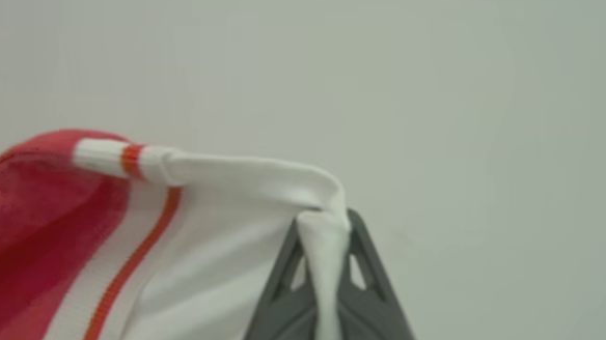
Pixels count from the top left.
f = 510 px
As far as I can tell, the spot at column 107, row 27 is 241 mm from the camera.
The real-world distance between the spot at column 418, row 47 and the spot at column 109, row 91 is approximately 142 mm.
Along the camera's viewing axis, the spot at column 347, row 61 is 228 mm out.
The range from the camera to the spot at column 418, row 47 is 225 mm.
The image puts the spot at column 447, row 75 at a depth of 223 mm.
Straight-line distance, the spot at column 447, row 75 to the spot at column 547, row 293: 104 mm.
The image puts the spot at column 547, row 293 at a depth of 212 mm.
Straight-line distance, the spot at column 529, row 151 to the spot at column 347, row 61: 88 mm.
